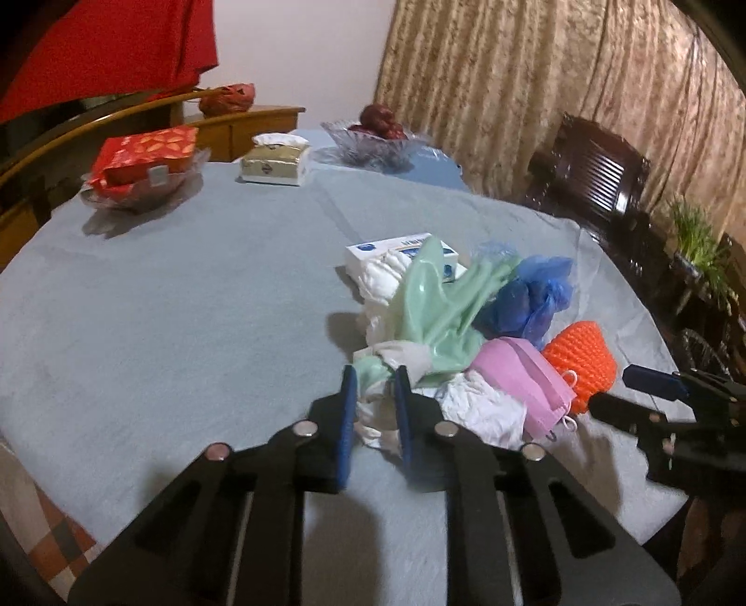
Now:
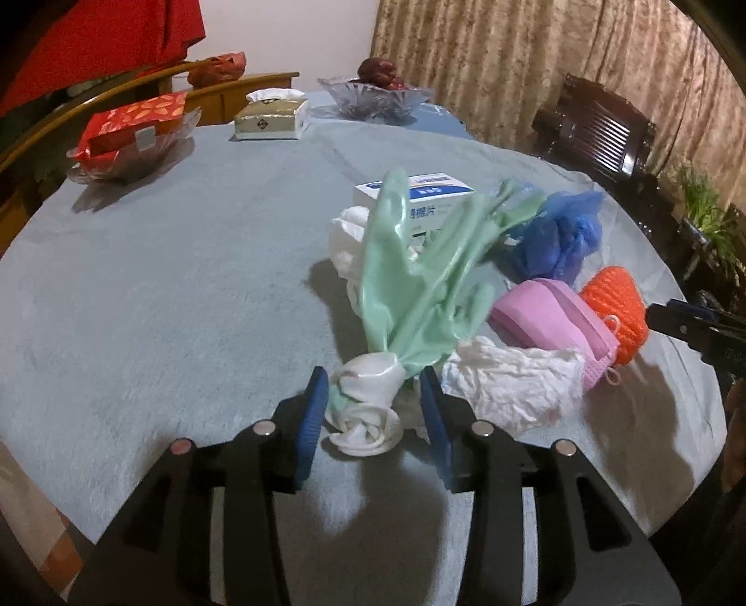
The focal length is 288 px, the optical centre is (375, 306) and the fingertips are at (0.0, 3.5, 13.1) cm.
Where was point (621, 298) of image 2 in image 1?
[583, 353]
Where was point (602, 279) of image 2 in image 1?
[565, 337]
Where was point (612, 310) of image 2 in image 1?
[572, 365]
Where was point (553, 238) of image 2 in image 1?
[522, 301]
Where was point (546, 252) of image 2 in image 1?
[516, 313]
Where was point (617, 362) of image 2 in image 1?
[573, 412]
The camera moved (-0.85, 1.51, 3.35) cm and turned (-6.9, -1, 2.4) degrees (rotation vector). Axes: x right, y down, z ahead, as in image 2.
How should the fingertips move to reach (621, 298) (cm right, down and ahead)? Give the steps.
Match in image 1: (583, 353)
Lens distortion: too large to triangulate
Estimated depth ≈ 15.6 cm
Right of the camera ≈ 18.4 cm
Down from the camera ≈ -0.6 cm
From the fingertips = (right, down, depth) − fingertips = (18.4, -0.6, 15.6) − (0.0, 3.5, 13.1) = (18.4, -4.1, 2.5) cm
Between the fingers? no
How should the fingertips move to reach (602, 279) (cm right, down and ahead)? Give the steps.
Match in image 1: (565, 337)
Lens distortion: too large to triangulate
Estimated depth ≈ 16.8 cm
Right of the camera ≈ 17.4 cm
Down from the camera ≈ -2.0 cm
From the fingertips = (right, down, depth) − fingertips = (17.4, -2.0, 16.8) − (0.0, 3.5, 13.1) = (17.4, -5.5, 3.7) cm
Between the fingers? no
